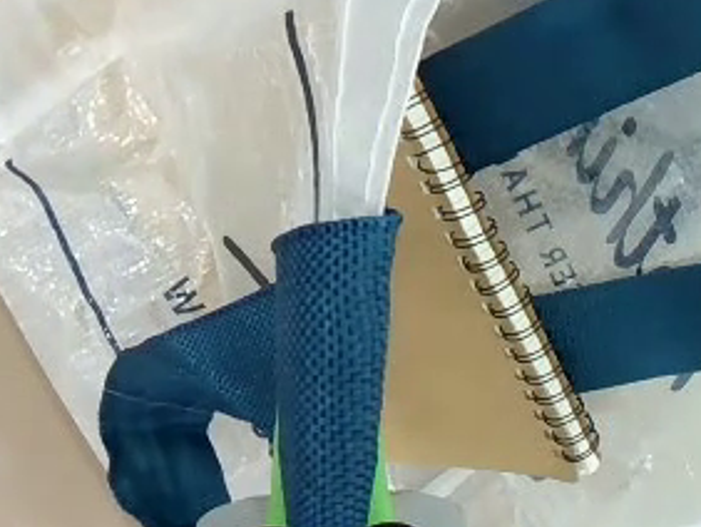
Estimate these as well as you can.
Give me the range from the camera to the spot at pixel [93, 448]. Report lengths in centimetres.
33.9
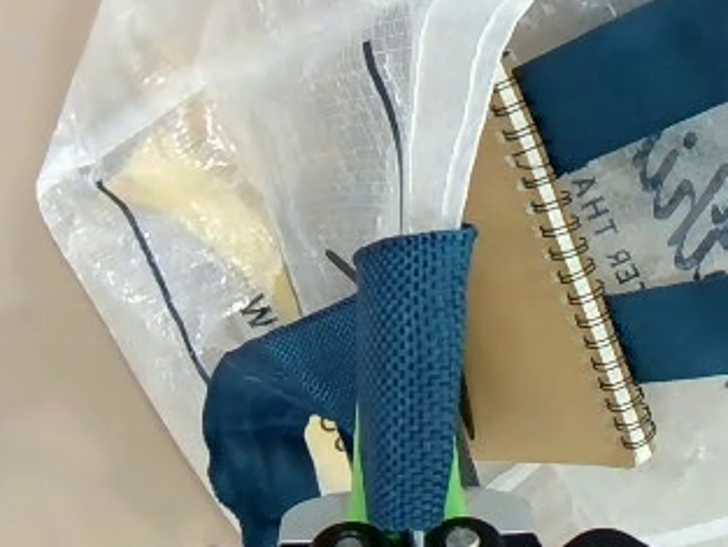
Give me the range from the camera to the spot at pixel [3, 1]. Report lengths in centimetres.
30.5
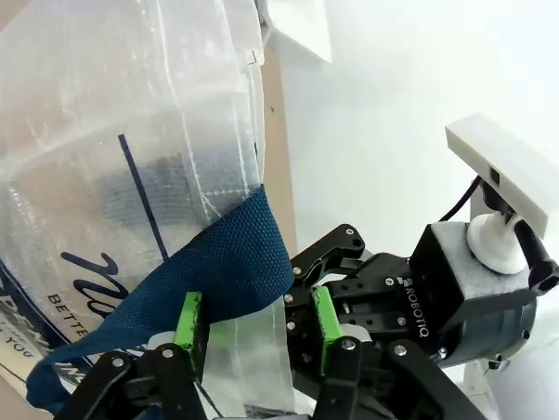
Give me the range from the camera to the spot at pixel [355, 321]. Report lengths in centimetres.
15.5
